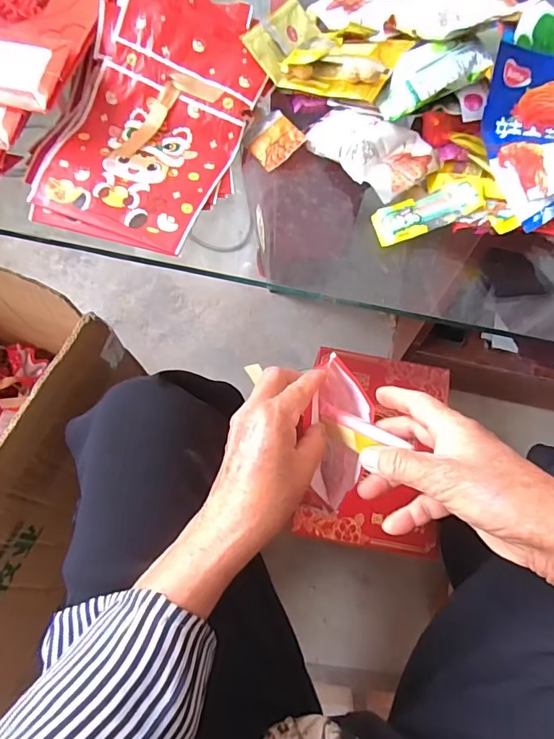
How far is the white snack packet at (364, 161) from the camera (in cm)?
42.8
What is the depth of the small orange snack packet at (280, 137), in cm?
45.0
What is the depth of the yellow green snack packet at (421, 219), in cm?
41.1
